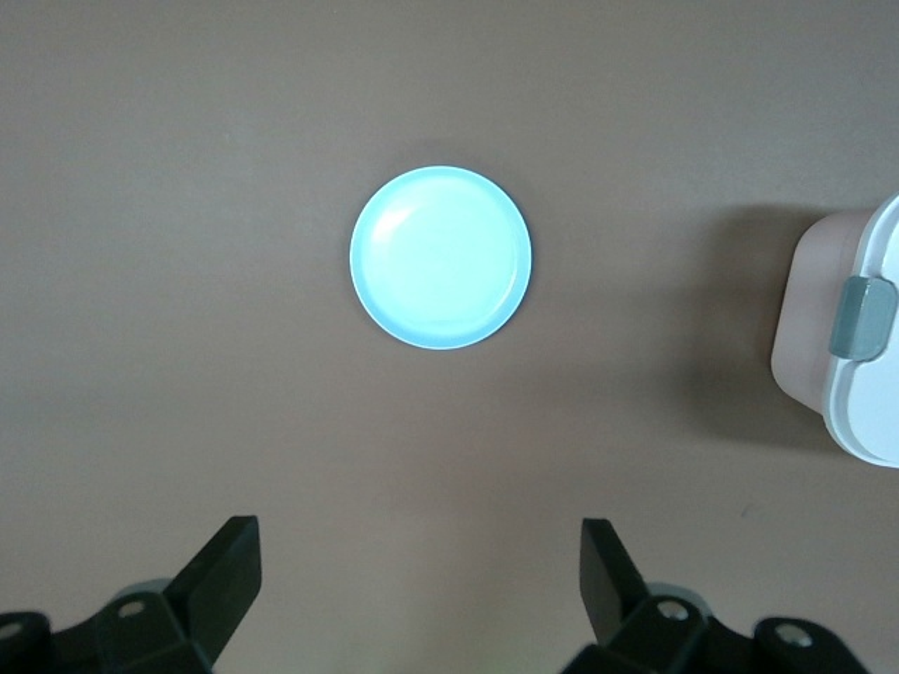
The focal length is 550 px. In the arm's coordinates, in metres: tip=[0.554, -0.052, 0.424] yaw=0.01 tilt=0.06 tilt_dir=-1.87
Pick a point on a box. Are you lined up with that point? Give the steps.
Box: at (843, 337)
Going straight down, the gripper lands at: (451, 345)
Error right in the image ≈ 0.315 m
Error up in the image ≈ 0.021 m
Image right, in the arm's axes = (cos(yaw), sin(yaw)) = (cos(0.01), sin(0.01)) = (1.000, 0.010)
Image up, in the arm's axes = (-sin(yaw), cos(yaw)) = (-0.010, 1.000)
Move = error right × image right + error up × image up = 0.315 × (1.000, 0.010) + 0.021 × (-0.010, 1.000) = (0.315, 0.024) m
Target = tip + move = (0.554, -0.052) + (0.315, 0.024) = (0.869, -0.028) m
Distance to move = √(0.315² + 0.024²) = 0.316 m
Lined up (within 0.02 m)? 0.316 ≥ 0.02, so no
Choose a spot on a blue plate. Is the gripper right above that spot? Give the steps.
Blue plate: at (441, 259)
Going straight down, the gripper lands at: (451, 345)
Error right in the image ≈ -0.008 m
Error up in the image ≈ 0.090 m
Image right, in the arm's axes = (cos(yaw), sin(yaw)) = (cos(0.01), sin(0.01)) = (1.000, 0.010)
Image up, in the arm's axes = (-sin(yaw), cos(yaw)) = (-0.010, 1.000)
Move = error right × image right + error up × image up = -0.008 × (1.000, 0.010) + 0.090 × (-0.010, 1.000) = (-0.009, 0.090) m
Target = tip + move = (0.554, -0.052) + (-0.009, 0.090) = (0.545, 0.038) m
Distance to move = √((-0.009)² + 0.090²) = 0.090 m
Lined up (within 0.02 m)? 0.090 ≥ 0.02, so no
